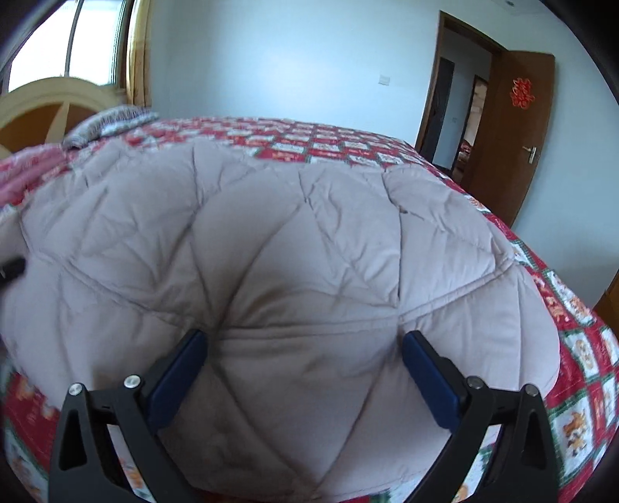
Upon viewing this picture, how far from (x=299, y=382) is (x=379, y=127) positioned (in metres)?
2.28

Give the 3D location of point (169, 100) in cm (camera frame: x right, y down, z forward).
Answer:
(-131.4, -162.0, 165.3)

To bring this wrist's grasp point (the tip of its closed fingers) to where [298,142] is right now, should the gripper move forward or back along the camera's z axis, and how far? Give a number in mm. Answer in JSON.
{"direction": "forward", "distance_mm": 477}

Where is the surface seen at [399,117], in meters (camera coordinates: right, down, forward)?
(0.894, -1.342, 1.734)

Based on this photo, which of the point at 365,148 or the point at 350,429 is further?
the point at 365,148

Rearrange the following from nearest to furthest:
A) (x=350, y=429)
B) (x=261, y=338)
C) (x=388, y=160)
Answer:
(x=350, y=429)
(x=261, y=338)
(x=388, y=160)

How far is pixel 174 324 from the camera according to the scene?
99mm

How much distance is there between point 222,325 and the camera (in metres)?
0.10

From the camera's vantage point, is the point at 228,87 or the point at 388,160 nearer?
the point at 388,160

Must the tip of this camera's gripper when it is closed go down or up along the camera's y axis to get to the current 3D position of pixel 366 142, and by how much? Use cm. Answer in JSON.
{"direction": "up", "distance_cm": 48.4}

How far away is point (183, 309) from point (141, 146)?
2.375 ft

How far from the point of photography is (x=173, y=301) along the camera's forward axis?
10.4 centimetres

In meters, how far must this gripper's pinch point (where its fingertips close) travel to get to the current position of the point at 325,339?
0.04

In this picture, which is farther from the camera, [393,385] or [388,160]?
[388,160]

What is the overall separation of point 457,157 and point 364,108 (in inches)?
105.23

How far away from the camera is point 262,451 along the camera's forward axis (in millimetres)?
66

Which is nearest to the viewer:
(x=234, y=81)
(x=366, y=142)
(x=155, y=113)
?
(x=366, y=142)

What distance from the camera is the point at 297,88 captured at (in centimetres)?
165.0

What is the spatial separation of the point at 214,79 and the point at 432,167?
2042mm

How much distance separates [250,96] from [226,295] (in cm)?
222.9

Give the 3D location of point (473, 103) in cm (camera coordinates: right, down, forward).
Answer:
(288.4, -269.3, 248.8)

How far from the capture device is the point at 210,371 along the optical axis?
0.286 ft

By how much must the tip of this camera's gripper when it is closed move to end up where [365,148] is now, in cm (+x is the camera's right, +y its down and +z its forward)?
(19.7, -39.9, 53.3)

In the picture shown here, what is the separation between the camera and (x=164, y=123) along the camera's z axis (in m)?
0.99

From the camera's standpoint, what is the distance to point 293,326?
9.7 centimetres

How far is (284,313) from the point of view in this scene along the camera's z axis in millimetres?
100

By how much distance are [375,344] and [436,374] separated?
0.109 ft
